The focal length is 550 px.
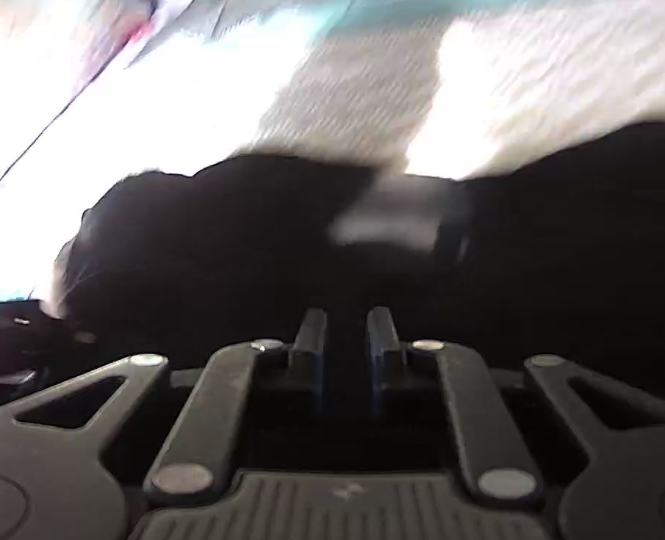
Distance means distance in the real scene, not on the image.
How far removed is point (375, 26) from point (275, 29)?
0.133 m

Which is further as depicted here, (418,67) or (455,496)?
(418,67)

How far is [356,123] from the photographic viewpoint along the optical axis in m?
0.322

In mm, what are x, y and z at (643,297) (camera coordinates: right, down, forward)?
(96, 11, 152)

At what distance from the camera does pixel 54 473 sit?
0.188 ft

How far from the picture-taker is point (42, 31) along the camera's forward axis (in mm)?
739

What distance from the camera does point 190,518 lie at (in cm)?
5.4

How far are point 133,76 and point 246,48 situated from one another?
195 millimetres

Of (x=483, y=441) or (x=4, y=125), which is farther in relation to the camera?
(x=4, y=125)

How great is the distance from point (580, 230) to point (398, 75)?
0.669ft

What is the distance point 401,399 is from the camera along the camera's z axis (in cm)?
9.2

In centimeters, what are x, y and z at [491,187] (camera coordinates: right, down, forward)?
(6.2, -3.1, 20.7)

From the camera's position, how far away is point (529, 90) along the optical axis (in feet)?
0.892

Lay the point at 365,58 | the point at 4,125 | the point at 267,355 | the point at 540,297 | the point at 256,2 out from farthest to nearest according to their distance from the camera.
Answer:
the point at 4,125, the point at 256,2, the point at 365,58, the point at 540,297, the point at 267,355

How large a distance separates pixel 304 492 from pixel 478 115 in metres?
0.255

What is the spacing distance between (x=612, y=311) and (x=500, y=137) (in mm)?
129

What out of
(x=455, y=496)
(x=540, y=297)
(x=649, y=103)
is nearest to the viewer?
(x=455, y=496)

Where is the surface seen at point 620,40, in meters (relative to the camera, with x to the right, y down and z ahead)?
(0.167, -0.127, 0.265)

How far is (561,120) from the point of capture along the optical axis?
0.244 metres

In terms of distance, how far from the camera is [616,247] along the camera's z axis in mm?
167

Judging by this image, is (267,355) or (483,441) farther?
(267,355)

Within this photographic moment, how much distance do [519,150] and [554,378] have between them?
0.606 feet

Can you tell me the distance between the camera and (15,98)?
28.20 inches
